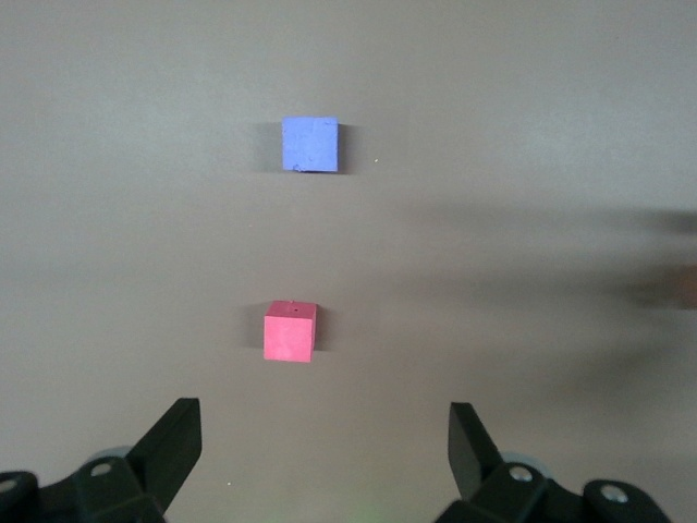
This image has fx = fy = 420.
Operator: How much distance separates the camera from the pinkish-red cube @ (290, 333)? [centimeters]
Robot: Its depth is about 53.0 centimeters.
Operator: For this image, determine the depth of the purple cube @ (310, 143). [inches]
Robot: The camera is 18.8 inches from the purple cube @ (310, 143).
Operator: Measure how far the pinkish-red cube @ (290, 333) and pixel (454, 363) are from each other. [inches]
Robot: I'd say 9.5 inches.
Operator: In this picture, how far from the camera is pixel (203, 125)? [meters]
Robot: Approximately 0.525 meters.
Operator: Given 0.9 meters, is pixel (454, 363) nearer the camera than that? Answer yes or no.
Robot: yes
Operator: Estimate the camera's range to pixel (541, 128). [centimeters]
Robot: Estimated at 52.7 centimeters.
